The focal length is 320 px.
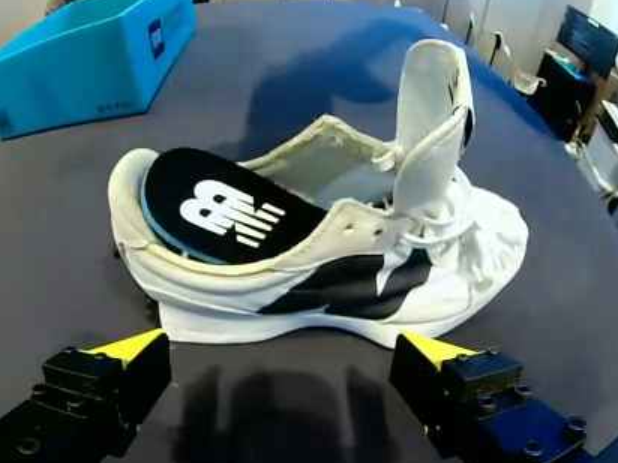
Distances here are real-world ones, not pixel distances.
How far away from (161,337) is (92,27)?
0.363m

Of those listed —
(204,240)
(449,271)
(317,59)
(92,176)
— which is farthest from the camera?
(317,59)

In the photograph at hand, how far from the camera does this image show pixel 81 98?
0.315 m

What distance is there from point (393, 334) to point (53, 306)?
264mm

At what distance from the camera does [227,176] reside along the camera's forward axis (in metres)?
0.164

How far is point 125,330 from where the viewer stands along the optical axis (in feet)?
0.639

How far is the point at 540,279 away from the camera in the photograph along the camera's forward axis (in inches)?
9.54

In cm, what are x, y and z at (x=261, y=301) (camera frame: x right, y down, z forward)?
(-2.3, 3.5, 15.5)

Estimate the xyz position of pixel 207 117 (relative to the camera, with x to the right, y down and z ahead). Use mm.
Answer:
(-121, -137, 350)

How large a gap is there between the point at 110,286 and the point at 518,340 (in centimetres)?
33.1

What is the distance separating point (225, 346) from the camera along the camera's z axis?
198 millimetres

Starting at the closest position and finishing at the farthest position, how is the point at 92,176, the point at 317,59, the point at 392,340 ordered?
the point at 392,340 < the point at 92,176 < the point at 317,59

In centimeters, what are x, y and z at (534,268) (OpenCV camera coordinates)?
(21.9, 3.9, 24.9)

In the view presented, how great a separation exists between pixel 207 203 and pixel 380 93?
347 millimetres

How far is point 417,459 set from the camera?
158 mm

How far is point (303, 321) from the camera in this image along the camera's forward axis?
0.625 ft

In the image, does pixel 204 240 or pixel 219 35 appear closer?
pixel 204 240

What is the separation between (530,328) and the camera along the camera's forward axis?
21.3 centimetres

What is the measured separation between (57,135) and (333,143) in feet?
1.350

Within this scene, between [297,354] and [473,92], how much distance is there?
19.52 inches

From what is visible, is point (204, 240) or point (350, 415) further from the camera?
point (350, 415)

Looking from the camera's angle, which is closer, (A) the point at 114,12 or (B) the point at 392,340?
(B) the point at 392,340

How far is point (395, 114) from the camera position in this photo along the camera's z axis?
0.378 metres
